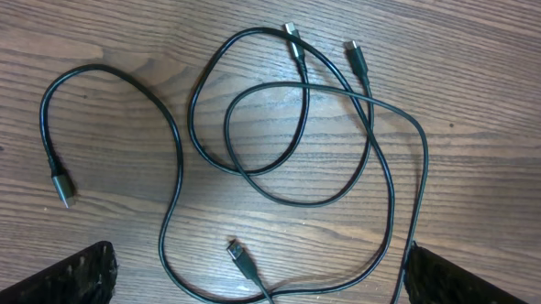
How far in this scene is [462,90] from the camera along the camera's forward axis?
0.938 feet

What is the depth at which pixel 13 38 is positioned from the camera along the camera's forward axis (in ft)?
0.737

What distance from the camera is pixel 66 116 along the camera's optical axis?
0.792ft

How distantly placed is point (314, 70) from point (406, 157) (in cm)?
12.6

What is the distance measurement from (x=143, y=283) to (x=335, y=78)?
264 mm

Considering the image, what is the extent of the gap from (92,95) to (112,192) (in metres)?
0.085

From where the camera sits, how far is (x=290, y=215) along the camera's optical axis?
0.288 meters

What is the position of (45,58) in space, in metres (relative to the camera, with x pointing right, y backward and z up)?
(-0.178, -0.230, 0.074)

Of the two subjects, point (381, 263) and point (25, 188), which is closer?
point (25, 188)

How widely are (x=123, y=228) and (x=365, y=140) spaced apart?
9.38 inches

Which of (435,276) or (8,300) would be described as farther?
(435,276)

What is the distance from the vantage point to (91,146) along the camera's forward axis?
24.9 cm

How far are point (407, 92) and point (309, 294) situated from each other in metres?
0.225

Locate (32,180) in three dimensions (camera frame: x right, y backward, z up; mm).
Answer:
(-203, -248, -25)

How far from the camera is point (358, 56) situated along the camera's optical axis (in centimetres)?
25.6

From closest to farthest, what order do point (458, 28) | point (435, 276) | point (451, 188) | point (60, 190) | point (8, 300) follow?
point (8, 300) → point (435, 276) → point (60, 190) → point (458, 28) → point (451, 188)

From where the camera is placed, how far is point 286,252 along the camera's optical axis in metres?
0.296

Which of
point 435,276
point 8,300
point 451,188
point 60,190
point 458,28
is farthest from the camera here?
point 451,188

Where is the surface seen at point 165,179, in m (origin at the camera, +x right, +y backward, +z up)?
(-0.094, -0.264, -0.024)

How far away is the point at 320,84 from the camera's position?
0.871ft

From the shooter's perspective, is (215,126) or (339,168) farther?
(339,168)

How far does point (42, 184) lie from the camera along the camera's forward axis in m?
0.250

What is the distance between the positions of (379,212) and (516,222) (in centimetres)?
16.4
